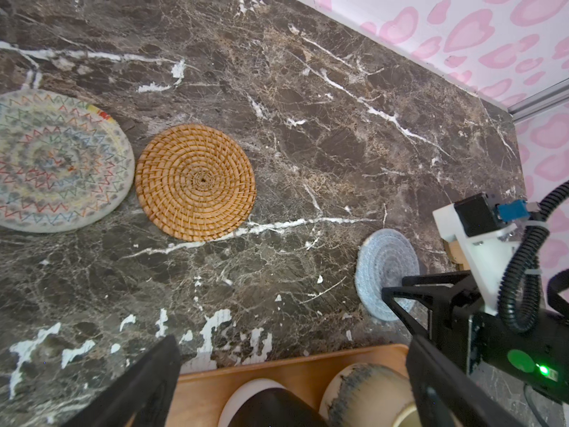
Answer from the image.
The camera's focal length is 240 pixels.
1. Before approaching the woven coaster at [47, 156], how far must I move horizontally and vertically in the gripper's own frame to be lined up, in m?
The in-plane displacement from the gripper axis to the woven coaster at [47, 156] amounts to 0.183m to the left and 0.042m up.
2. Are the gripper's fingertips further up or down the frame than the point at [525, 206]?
In the frame, the gripper's fingertips appear further down.
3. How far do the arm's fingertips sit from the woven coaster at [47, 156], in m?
From the end effector fingertips to the woven coaster at [47, 156] it is 0.224m.
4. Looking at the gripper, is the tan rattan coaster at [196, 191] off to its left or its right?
Measured against the claw, the tan rattan coaster at [196, 191] lies left.
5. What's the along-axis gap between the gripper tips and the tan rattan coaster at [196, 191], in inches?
Moving straight along its axis, the tool tip reaches the level of the tan rattan coaster at [196, 191] after 5.9in.
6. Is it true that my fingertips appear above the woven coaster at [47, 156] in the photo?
No.
